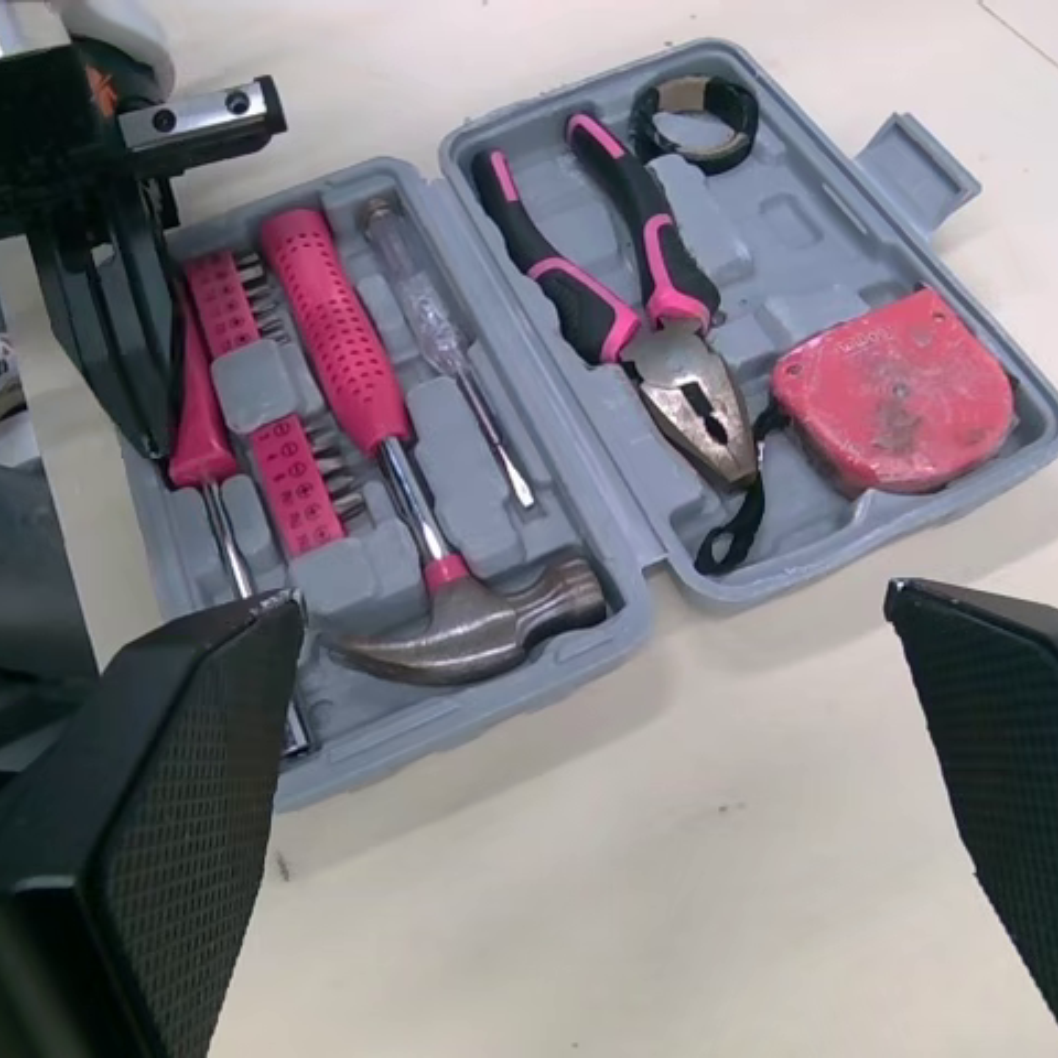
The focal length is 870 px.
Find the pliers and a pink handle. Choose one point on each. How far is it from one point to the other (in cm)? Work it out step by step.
Pliers: at (682, 380), depth ≈ 25.3 cm
Pink handle: at (349, 358), depth ≈ 26.6 cm
Offset across the image ≈ 10.0 cm
Depth offset = 26.6 - 25.3 = 1.3 cm
Total distance = √(offset across the image² + depth offset²) = √(10.0² + 1.3²) = 10.1 cm
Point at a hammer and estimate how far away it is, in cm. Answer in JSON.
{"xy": [481, 633], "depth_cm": 22.4}
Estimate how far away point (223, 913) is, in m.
0.07
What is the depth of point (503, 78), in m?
0.34
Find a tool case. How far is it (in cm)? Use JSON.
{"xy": [810, 236], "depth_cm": 28.1}
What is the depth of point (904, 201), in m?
0.27
